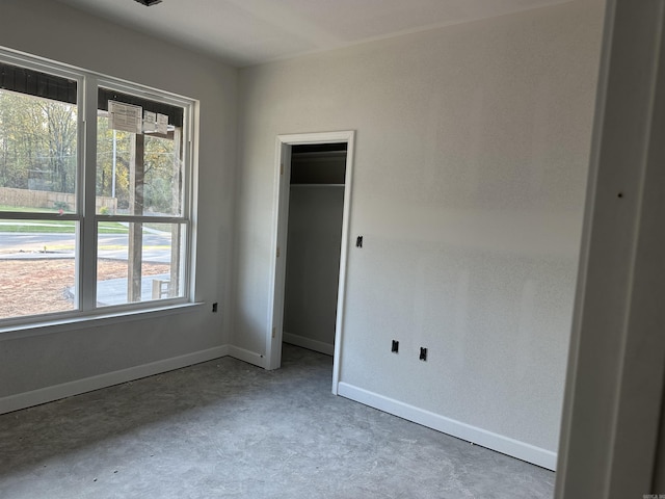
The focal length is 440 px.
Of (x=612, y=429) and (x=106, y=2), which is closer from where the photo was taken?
(x=612, y=429)

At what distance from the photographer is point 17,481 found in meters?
2.35

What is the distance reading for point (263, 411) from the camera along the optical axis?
11.1 feet

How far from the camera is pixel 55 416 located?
3.07m

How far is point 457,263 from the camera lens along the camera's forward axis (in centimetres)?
312

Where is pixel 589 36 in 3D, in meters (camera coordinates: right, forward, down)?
(1.50, 2.57, -1.24)

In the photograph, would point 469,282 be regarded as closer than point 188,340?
Yes

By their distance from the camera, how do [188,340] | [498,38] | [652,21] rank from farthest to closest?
[188,340], [498,38], [652,21]

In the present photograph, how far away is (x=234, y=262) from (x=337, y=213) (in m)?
1.19

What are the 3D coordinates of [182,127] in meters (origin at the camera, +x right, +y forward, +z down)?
(-1.40, 4.10, -1.14)

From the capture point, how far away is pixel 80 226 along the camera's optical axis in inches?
134

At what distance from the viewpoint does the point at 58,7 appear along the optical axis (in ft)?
10.1

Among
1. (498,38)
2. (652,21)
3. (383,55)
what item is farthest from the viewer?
(383,55)

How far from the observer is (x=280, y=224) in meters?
4.15

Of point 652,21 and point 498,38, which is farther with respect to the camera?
point 498,38

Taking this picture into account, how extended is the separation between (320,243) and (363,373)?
1703 mm

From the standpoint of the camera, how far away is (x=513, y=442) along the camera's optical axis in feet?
9.59

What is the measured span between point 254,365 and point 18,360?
1933mm

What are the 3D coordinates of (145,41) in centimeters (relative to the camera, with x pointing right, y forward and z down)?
(-153, 362, -171)

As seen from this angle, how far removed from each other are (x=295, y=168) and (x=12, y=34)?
2.87 metres

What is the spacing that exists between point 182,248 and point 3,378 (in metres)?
1.68

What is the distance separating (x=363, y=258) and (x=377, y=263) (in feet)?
0.47

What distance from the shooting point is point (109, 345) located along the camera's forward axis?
11.9ft
